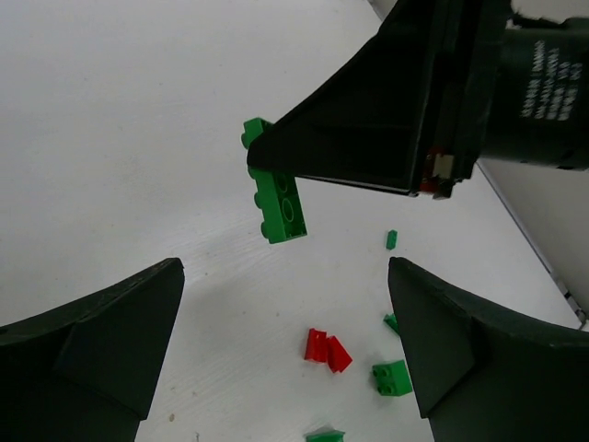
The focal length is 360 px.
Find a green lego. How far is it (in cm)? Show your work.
Position in the image: (391, 377)
Opposite edges: (388, 364), (396, 395)
Size in the image = √((396 - 388)² + (395 - 364)²) = 32 px
Real size ≈ 3.0 cm
Distance from the camera = focal length · real size / size in the image = 360 · 3.0 / 32 = 33.8 cm
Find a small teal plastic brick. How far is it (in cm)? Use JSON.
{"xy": [391, 237], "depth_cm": 45.6}
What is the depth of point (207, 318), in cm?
33.8
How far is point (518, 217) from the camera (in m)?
0.614
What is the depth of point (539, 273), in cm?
55.7
